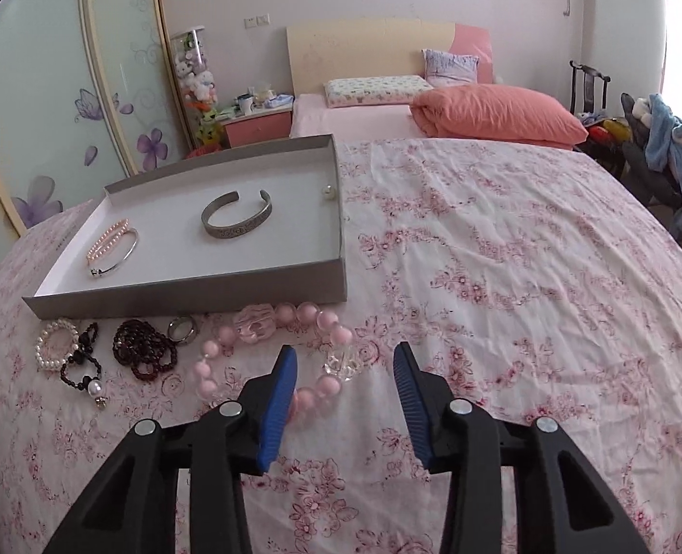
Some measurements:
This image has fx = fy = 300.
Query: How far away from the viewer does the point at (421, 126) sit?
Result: It's 119.5 centimeters away.
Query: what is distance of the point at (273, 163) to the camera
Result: I'd estimate 31.0 centimeters.
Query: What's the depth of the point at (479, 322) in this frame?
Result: I'd estimate 16.0 centimeters.
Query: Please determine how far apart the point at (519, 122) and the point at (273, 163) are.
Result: Best guess: 102.9 centimeters.
